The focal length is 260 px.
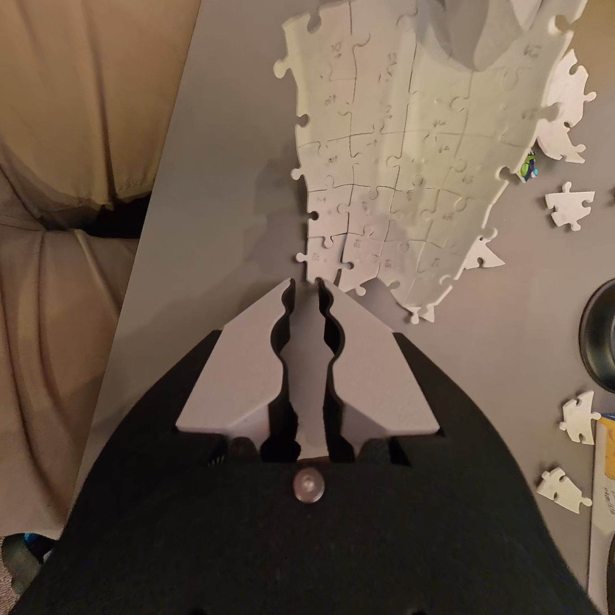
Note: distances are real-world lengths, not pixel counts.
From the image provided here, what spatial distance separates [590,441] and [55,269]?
0.410 metres

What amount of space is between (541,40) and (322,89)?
0.256 feet

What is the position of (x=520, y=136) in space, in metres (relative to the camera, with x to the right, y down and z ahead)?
(0.086, -0.069, 0.105)

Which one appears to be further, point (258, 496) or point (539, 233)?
point (539, 233)

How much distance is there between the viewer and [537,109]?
0.096 m

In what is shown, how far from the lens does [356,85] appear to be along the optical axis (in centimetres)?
11.8

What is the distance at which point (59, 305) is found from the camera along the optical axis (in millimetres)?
177

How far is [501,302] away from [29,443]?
13.08 inches

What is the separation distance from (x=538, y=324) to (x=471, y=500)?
7.70 inches

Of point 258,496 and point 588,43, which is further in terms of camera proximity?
point 588,43

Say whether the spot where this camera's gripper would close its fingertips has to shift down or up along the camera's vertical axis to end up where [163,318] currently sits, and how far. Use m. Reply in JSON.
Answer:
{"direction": "down", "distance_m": 0.022}

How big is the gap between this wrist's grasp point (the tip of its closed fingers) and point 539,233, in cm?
17.6

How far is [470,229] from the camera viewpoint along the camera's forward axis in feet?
0.418

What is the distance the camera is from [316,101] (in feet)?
0.401

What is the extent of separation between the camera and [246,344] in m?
0.089

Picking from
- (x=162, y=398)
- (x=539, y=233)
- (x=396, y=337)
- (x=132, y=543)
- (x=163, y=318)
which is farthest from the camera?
(x=539, y=233)

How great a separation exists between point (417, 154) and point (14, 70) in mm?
254

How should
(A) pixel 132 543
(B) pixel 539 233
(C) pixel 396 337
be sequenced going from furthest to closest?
(B) pixel 539 233
(C) pixel 396 337
(A) pixel 132 543

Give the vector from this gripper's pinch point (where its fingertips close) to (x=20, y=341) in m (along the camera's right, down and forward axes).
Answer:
(-0.184, 0.037, 0.012)

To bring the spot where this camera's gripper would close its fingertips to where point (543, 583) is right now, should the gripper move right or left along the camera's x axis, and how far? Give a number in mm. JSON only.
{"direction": "right", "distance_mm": 35}

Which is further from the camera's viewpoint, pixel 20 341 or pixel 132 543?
pixel 20 341

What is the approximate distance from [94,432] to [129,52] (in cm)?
25.9

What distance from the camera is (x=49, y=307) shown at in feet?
0.574

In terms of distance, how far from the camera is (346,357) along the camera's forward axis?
0.084 m

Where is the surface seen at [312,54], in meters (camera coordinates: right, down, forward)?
(0.002, -0.103, 0.105)

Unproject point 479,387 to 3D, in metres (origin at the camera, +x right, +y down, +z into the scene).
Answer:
(0.122, 0.056, 0.182)

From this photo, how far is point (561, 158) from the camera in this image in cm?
17.8
